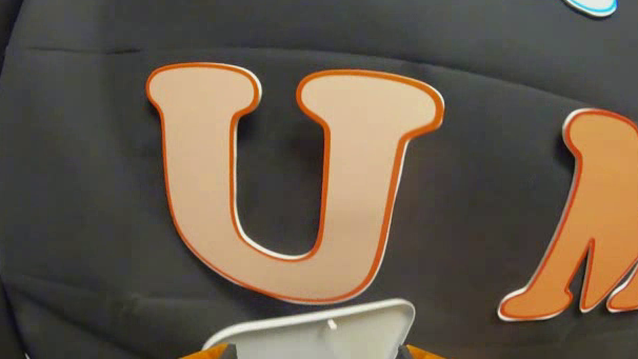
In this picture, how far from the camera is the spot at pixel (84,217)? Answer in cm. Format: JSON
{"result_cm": 35.1}

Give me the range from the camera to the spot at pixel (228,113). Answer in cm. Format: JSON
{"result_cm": 30.7}

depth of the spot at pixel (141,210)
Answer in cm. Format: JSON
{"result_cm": 34.6}

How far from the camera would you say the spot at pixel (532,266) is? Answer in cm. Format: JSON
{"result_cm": 30.3}

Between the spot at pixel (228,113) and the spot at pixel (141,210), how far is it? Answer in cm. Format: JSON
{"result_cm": 16.6}

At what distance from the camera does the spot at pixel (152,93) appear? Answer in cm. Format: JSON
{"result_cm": 31.1}

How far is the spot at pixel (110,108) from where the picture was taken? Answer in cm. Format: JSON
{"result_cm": 33.1}

